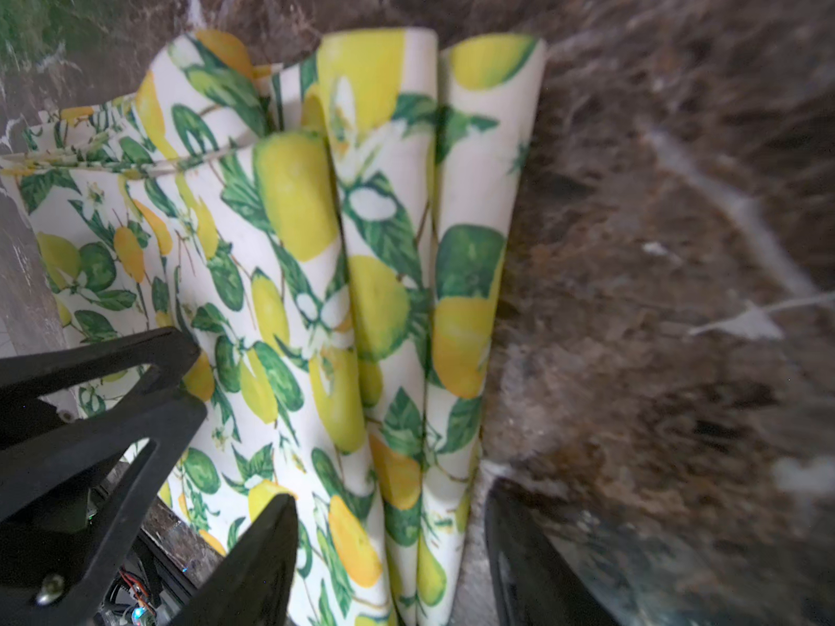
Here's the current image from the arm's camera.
<question>Could you work out how far sideways the hand must move to line up with the cloth @ (231, 201) in meters? Positive means left.</question>
<answer>0.038</answer>
<question>How far must the end effector move forward until its tips are level with the cloth @ (231, 201) in meters?</question>
<answer>0.026</answer>
<question>What's the image-vertical offset of the cloth @ (231, 201) from the gripper's line in the wrist camera in meters? Positive means down.</question>
<answer>-0.072</answer>
